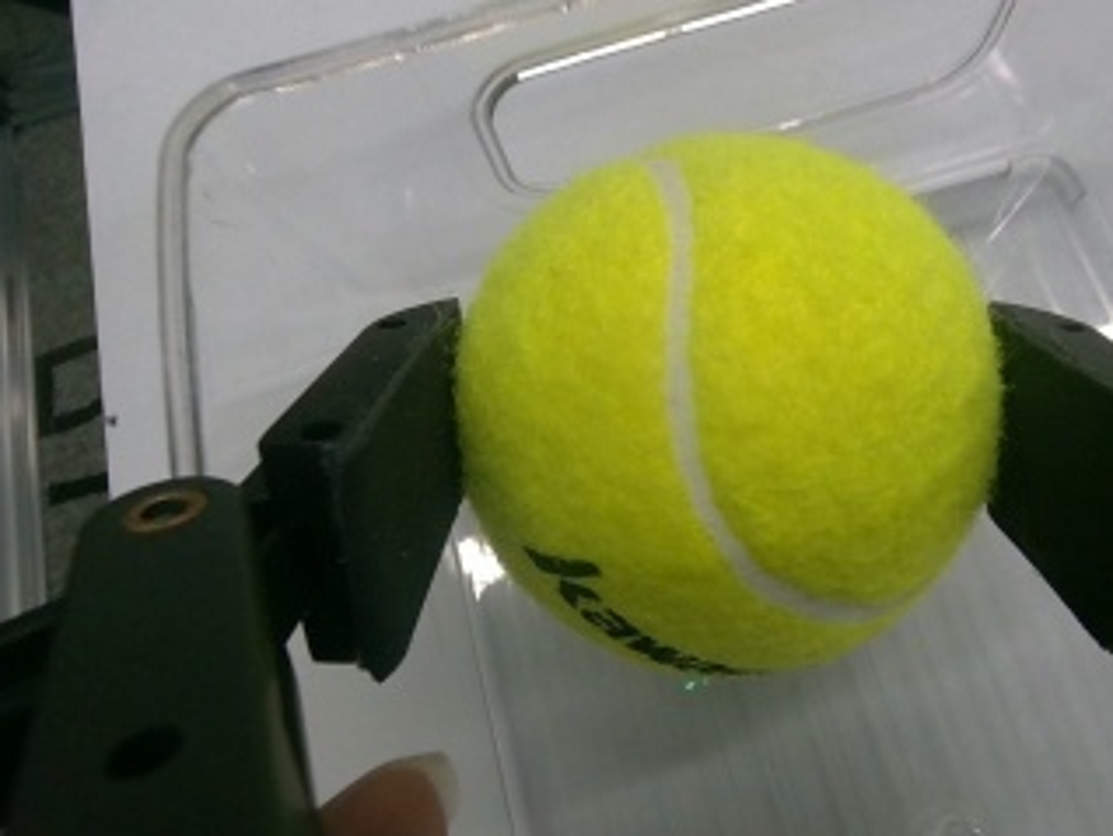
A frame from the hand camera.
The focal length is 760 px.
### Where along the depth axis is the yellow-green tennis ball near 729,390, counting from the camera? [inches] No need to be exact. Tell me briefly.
The distance between the lens and the yellow-green tennis ball near 729,390 is 3 inches.

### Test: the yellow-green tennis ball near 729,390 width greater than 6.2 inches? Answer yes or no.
no

